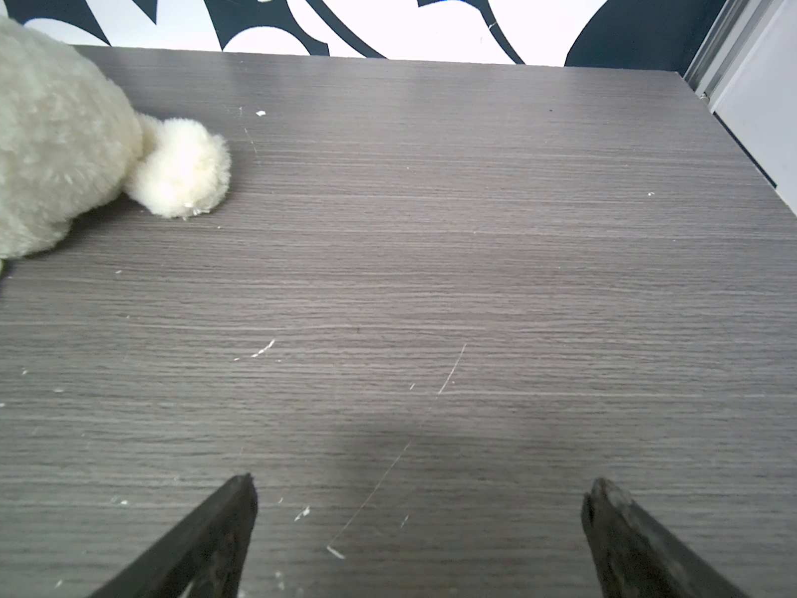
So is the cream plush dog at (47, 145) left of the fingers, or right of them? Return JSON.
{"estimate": "left"}
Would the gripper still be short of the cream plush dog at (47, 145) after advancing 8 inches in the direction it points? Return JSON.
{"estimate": false}
